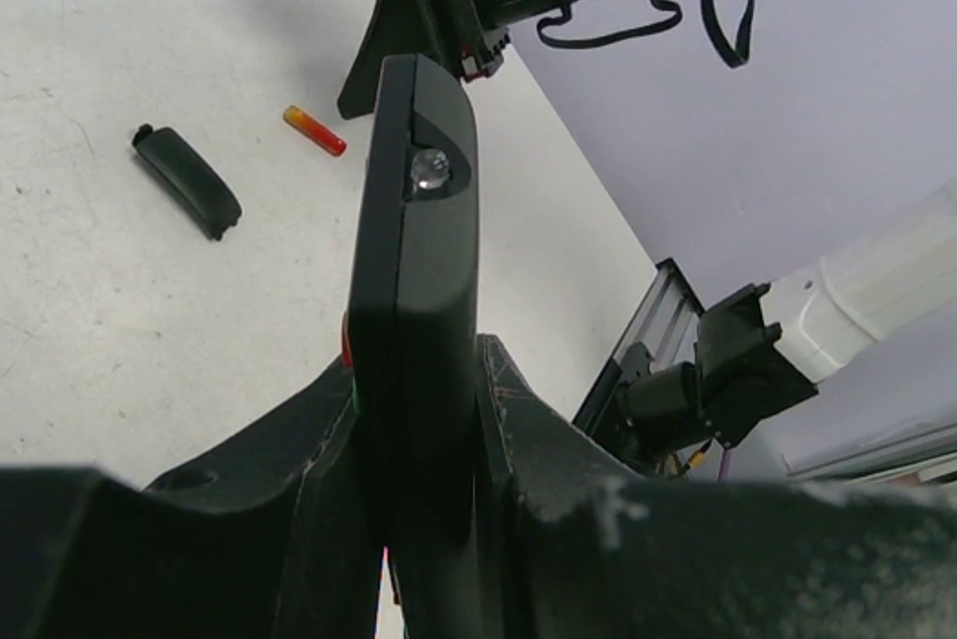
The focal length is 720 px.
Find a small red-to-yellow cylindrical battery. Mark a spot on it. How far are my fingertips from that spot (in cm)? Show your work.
Where the fingertips would meet: at (432, 345), depth ≈ 14.9 cm
Small red-to-yellow cylindrical battery: at (317, 131), depth ≈ 44.2 cm
Ahead = object depth − fingertip depth = 44.2 − 14.9 = 29.3 cm
Right of the fingertips ≈ -8.1 cm
Down from the fingertips ≈ -9.8 cm
Straight-line distance = √(ahead² + right² + down²) = √(29.3² + (-8.1)² + (-9.8)²) = 31.9 cm
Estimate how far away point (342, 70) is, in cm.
51.0
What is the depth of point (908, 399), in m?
0.769
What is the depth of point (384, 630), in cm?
6.9
